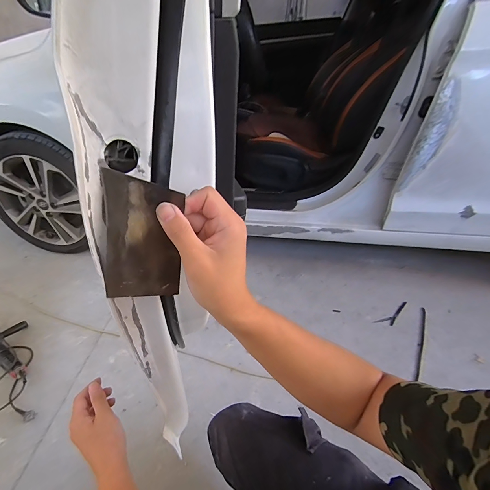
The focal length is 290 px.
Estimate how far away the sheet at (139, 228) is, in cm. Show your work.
Opposite edges: (113, 169), (115, 298)
True size ≈ 12.3 cm
Size in pixels = √((115 - 113)² + (298 - 169)²) = 129 px
Depth = focal length · true size / size in pixels = 290 · 12.3 / 129 = 27.7 cm
